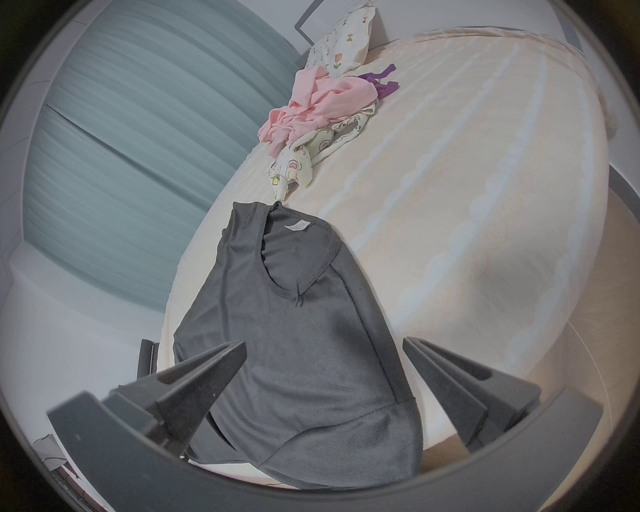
How far is the point at (231, 128) from the point at (328, 161)?
1) 1.016 m
2) 1.439 m

2

Can you measure the point at (403, 114) to the point at (365, 114)?
1) 0.017 m
2) 0.036 m
3) 0.076 m

3

Between the point at (365, 114) and the point at (404, 135), which is at greater depth?
1) the point at (365, 114)
2) the point at (404, 135)

1

Compared with the point at (259, 172), is the point at (236, 126) farther from the camera?
1) Yes
2) No

1

i need the depth for the point at (328, 161)
1) 0.272 m
2) 0.183 m

1

What's the z-distance of the point at (231, 128) from the camera?
1) 0.588 m
2) 2.149 m
3) 1.124 m

3

Depth to the point at (403, 114), please.
1) 0.359 m
2) 0.199 m

2

